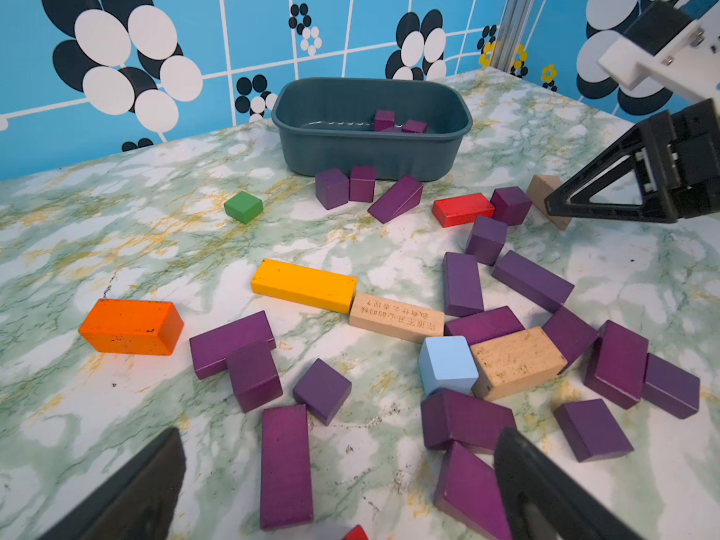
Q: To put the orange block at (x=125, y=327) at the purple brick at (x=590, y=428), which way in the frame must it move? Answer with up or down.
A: down
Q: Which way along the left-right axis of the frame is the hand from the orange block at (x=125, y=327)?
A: right
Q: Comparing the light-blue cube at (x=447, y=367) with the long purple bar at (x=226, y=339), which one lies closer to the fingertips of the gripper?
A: light-blue cube
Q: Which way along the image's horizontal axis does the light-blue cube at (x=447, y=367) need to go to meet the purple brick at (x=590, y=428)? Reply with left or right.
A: right
